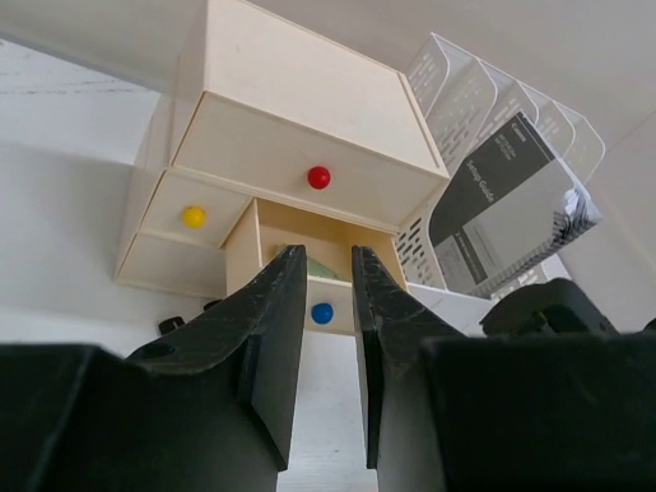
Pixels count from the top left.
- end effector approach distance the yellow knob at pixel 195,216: 17.1 cm
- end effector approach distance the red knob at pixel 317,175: 19.1 cm
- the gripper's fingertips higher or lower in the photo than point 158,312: higher
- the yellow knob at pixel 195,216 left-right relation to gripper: left
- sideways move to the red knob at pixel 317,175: 1.6 cm to the left
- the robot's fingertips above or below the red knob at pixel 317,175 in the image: below
